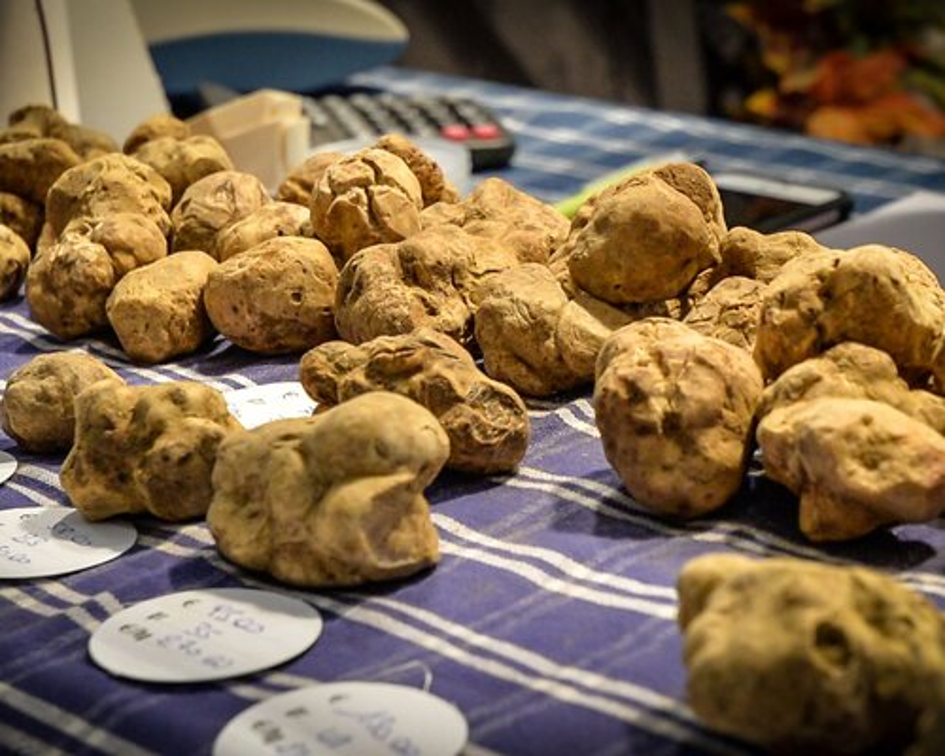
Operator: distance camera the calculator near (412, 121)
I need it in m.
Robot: I'd say 1.04 meters.
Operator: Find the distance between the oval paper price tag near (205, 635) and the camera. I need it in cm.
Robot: Around 53 centimeters.
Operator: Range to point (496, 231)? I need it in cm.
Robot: Depth: 71 centimeters.
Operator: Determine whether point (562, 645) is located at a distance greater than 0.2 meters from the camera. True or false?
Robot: true
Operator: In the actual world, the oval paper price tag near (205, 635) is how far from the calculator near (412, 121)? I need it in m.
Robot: 0.53 meters
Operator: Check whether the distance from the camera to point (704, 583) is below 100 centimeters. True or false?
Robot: true
